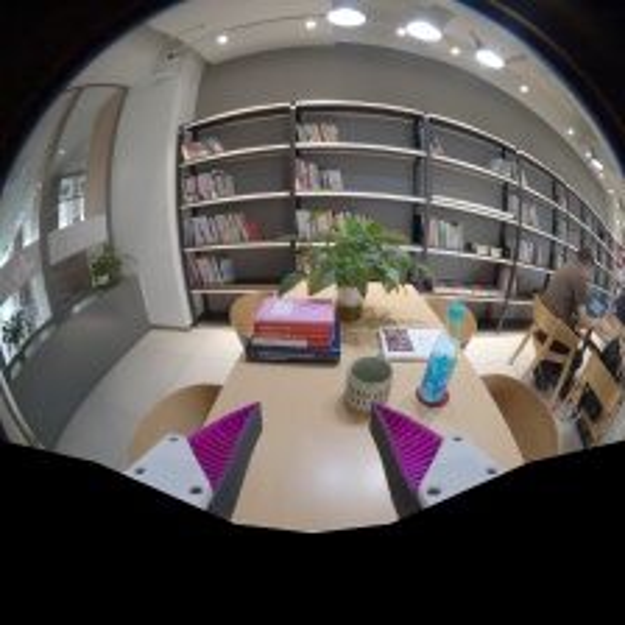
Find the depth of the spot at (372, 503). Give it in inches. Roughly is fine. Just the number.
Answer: 11
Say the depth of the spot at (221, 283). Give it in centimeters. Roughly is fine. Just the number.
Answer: 228
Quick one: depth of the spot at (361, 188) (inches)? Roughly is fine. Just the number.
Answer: 77
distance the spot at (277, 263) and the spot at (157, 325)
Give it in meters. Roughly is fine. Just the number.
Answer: 1.52
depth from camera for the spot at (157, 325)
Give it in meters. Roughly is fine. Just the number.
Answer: 2.32
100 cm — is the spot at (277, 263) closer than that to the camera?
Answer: no
